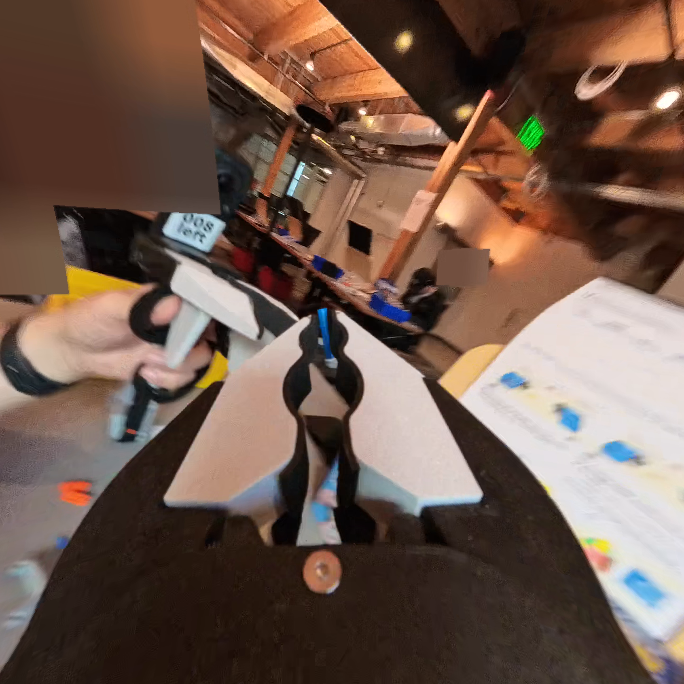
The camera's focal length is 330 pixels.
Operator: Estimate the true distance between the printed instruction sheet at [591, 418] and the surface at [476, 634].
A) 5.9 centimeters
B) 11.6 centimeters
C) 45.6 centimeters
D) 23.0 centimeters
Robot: C)
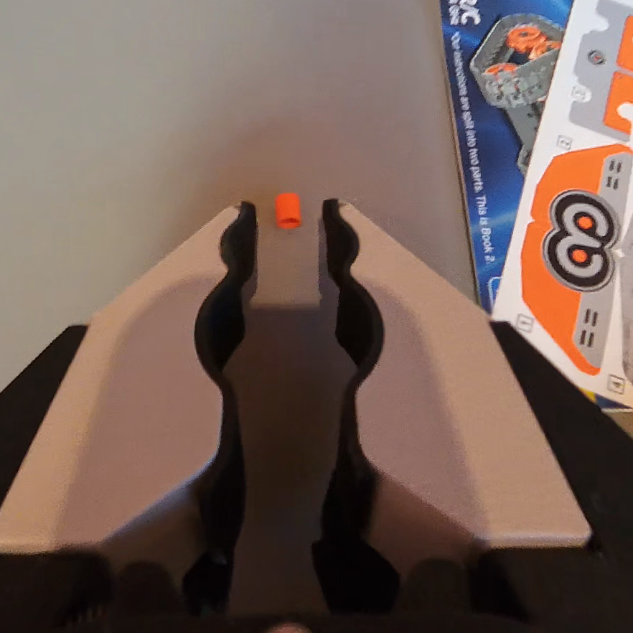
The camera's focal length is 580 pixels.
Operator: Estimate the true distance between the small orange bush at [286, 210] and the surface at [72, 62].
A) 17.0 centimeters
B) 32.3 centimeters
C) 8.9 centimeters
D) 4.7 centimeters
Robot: C)
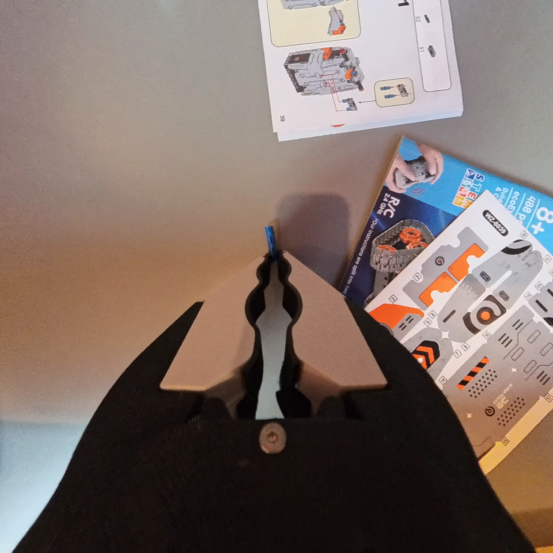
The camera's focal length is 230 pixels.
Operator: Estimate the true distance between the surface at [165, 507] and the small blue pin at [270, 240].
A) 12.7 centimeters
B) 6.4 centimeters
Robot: A)
